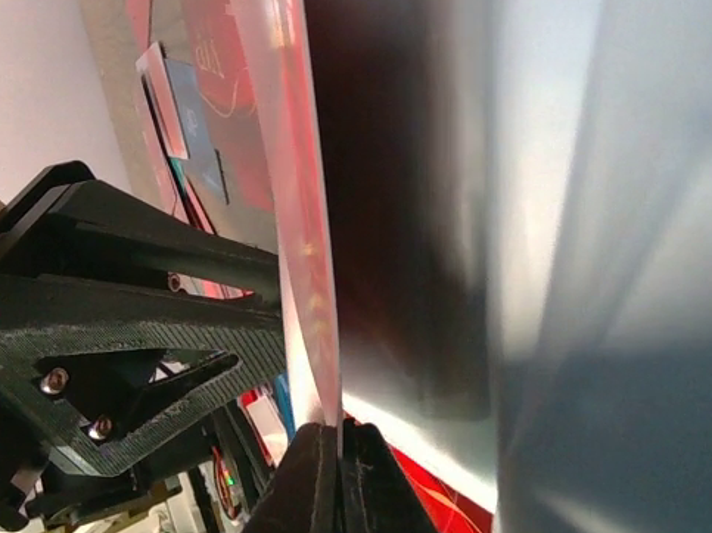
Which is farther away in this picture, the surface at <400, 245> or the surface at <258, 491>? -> surface at <258, 491>
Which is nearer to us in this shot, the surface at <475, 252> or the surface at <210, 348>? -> surface at <475, 252>
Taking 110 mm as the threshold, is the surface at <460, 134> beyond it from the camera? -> no
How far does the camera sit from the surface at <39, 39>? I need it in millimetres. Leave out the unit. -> 600
